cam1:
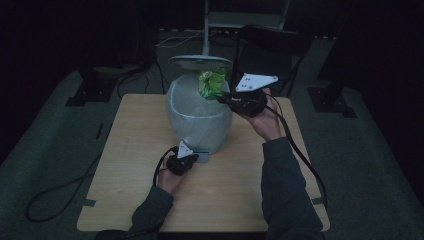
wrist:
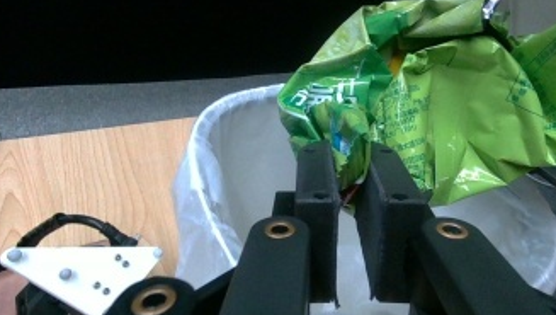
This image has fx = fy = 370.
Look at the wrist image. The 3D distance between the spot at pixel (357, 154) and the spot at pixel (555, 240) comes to 164 millimeters.
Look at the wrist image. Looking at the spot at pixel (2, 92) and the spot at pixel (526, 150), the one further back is the spot at pixel (2, 92).
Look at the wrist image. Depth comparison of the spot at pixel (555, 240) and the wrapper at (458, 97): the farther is the spot at pixel (555, 240).
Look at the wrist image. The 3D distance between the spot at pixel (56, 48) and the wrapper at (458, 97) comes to 1409 millimeters.
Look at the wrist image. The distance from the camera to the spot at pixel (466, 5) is 116 millimeters.
